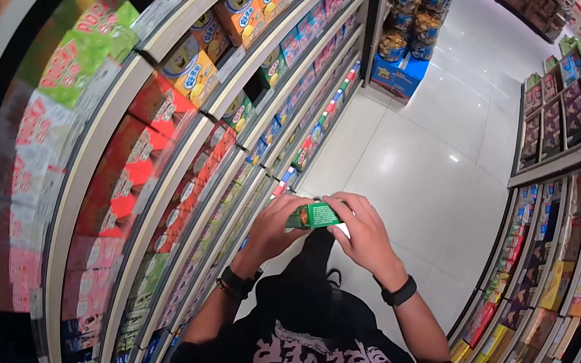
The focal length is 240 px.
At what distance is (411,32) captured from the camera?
3.310ft

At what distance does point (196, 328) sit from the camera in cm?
32.9

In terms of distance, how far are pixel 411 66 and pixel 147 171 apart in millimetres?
1378

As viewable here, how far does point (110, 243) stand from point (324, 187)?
122.5 centimetres

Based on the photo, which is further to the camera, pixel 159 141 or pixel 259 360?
pixel 159 141

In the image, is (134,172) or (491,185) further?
(491,185)

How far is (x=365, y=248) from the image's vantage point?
1.127ft

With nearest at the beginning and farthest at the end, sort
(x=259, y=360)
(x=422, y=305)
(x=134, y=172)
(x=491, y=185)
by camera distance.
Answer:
1. (x=259, y=360)
2. (x=422, y=305)
3. (x=134, y=172)
4. (x=491, y=185)

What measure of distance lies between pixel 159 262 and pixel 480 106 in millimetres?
2073

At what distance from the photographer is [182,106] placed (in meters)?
0.42

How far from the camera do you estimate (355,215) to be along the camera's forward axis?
0.37m

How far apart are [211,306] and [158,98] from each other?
0.38 metres

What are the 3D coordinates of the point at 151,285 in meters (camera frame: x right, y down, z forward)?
(-0.435, 0.321, 0.586)

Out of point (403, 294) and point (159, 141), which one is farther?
point (159, 141)

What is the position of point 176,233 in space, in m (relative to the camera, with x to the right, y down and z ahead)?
(-0.329, 0.150, 0.609)

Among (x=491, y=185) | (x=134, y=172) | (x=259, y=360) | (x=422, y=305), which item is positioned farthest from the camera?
(x=491, y=185)

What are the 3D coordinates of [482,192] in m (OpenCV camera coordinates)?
(1.259, 0.079, 1.164)

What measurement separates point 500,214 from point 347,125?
4.131ft

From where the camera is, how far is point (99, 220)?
1.140ft

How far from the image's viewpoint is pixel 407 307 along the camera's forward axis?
314mm

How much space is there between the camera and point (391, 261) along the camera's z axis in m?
0.33

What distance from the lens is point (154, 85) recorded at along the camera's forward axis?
0.34m

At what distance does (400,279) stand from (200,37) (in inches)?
23.50
